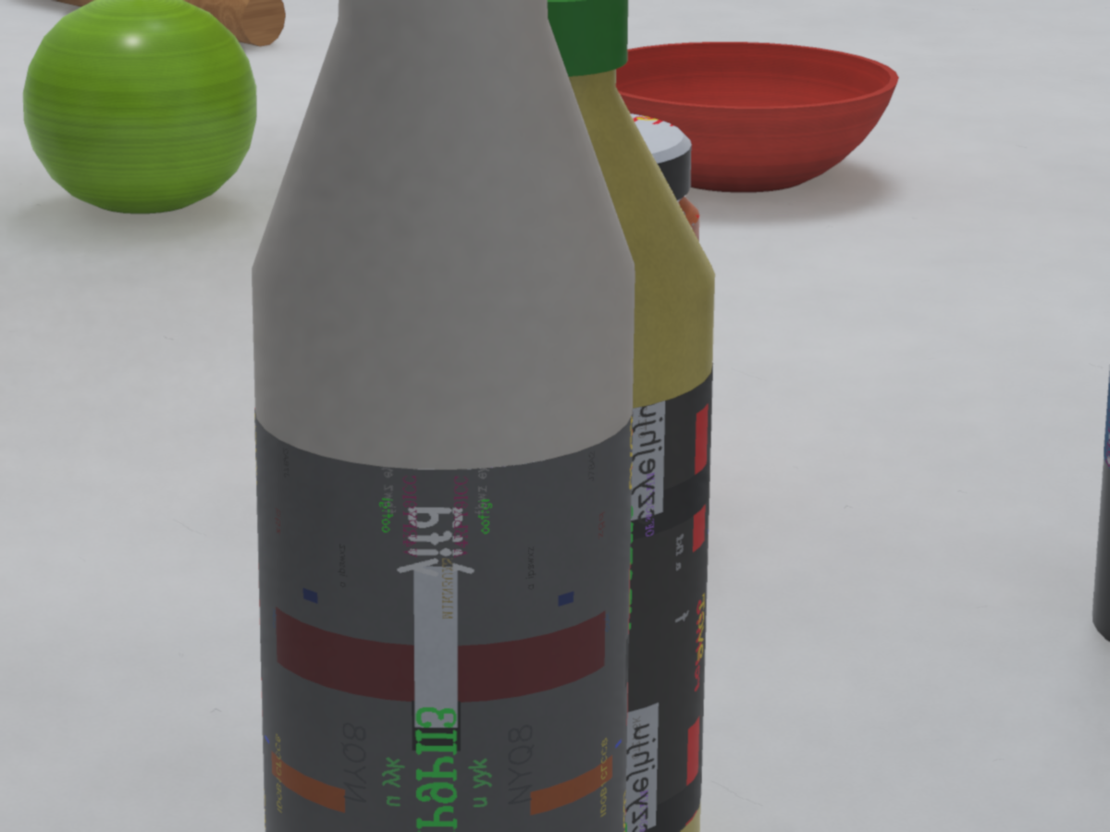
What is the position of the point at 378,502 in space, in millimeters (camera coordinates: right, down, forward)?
(-27, 13, 444)

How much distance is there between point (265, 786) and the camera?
48.2 centimetres

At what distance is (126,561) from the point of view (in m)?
0.71

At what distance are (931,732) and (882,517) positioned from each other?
0.425 feet

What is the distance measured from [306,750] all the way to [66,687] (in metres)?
0.19

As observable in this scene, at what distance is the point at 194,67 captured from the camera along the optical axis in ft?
3.25

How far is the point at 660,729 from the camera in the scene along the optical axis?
1.759 feet

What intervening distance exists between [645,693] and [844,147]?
54.6 cm

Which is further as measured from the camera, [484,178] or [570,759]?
[570,759]

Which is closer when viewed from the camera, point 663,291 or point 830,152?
point 663,291

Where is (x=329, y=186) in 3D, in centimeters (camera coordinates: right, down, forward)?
(-3.4, -3.4, 44.0)

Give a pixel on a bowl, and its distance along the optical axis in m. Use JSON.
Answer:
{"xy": [758, 133], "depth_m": 1.025}

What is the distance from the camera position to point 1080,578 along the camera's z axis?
0.71 metres

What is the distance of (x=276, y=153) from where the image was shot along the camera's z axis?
3.642 feet

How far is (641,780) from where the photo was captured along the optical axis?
0.54 metres

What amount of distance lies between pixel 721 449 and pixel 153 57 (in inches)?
11.38

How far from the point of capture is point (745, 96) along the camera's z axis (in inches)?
44.17

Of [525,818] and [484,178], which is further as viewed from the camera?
[525,818]
